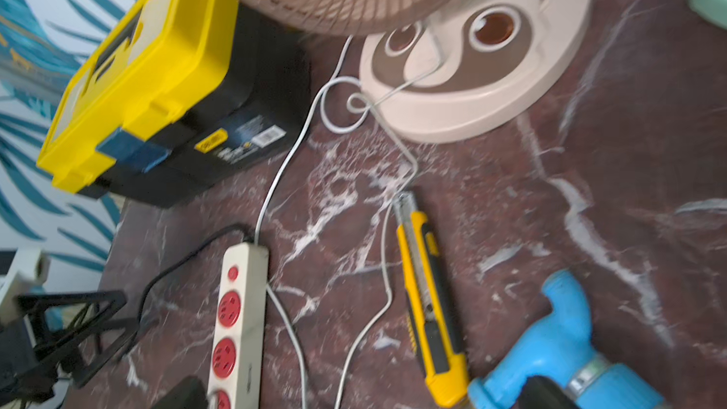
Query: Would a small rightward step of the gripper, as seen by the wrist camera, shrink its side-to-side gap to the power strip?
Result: no
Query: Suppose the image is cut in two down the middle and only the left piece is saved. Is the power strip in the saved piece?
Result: yes
